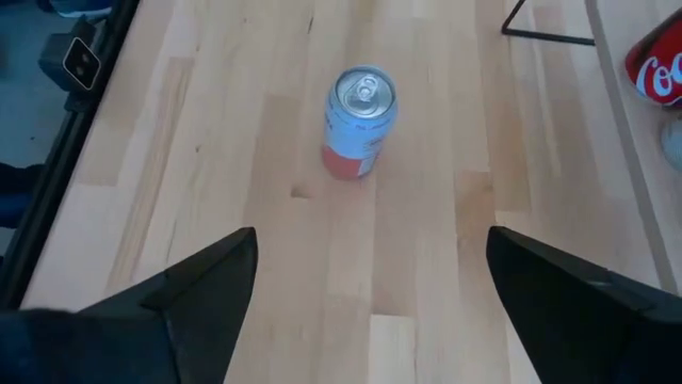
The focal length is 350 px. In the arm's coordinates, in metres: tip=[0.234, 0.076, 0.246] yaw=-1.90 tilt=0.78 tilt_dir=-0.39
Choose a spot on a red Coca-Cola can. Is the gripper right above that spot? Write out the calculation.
Red Coca-Cola can: pixel (654, 54)
Where the gripper would land: (337, 316)
Gap right in the image ≈ 0.239 m
Gap up in the image ≈ 0.181 m
Image right, in the arm's axes = (cos(yaw), sin(yaw)) = (cos(-1.90), sin(-1.90)) = (-0.323, -0.946)
Image up, in the arm's axes = (-sin(yaw), cos(yaw)) = (0.946, -0.323)
Move = gap right × image right + gap up × image up = 0.239 × (-0.323, -0.946) + 0.181 × (0.946, -0.323) = (0.094, -0.285) m
Target = tip + move = (0.234, 0.076) + (0.094, -0.285) = (0.328, -0.209) m
Length of the move = √(0.094² + (-0.285)²) = 0.300 m
Lined up (within 0.02 m)? 0.300 ≥ 0.02, so no
